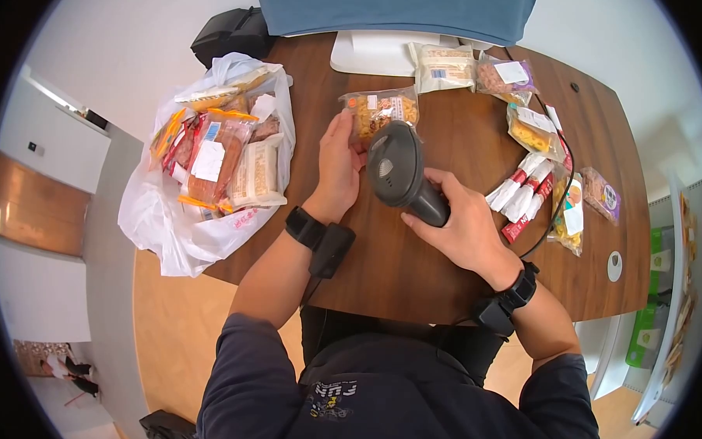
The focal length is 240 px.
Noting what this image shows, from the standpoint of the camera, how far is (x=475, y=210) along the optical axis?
22.4 centimetres

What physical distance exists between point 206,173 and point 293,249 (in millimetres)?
172

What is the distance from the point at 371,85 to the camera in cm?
38.7

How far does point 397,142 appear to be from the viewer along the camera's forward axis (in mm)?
233

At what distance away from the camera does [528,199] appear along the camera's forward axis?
288 mm

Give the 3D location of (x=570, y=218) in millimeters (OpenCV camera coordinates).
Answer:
(332, 0, 248)

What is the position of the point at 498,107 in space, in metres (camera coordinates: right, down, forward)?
(0.262, -0.200, 0.335)

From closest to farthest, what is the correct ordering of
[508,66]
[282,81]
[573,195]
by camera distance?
[573,195]
[508,66]
[282,81]

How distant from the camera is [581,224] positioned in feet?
0.811

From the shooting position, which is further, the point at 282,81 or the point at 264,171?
the point at 282,81

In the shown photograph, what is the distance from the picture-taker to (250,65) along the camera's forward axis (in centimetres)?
39.6

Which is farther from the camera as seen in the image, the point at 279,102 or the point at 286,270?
the point at 279,102

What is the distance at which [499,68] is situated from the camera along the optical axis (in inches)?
11.11

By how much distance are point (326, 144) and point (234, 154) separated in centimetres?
13.8

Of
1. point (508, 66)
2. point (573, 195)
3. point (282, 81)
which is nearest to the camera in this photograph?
point (573, 195)

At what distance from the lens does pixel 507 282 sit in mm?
229

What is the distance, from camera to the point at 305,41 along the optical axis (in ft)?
1.420

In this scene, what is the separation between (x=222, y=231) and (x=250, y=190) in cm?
7.5

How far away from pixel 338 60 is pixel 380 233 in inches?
13.30

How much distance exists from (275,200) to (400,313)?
245 millimetres

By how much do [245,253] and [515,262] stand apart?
387mm

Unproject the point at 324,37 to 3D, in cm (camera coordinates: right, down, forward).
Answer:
(-6.2, -40.5, 42.1)

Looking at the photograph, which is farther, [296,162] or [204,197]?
[296,162]
